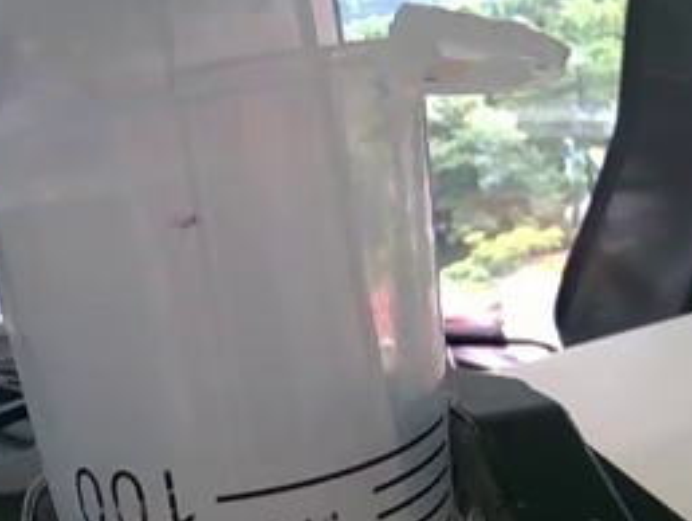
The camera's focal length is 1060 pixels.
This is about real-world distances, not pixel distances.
1. How much is the distance from the spot at x=124, y=498 to the spot at x=245, y=20?
1.3 inches
2. Give me the range from the camera to the spot at x=245, y=20.
2.8 inches
3. How far back from the lens is the spot at x=127, y=380?
2.7 inches
4. What depth does the camera see the spot at x=484, y=516 at?
3.0 inches
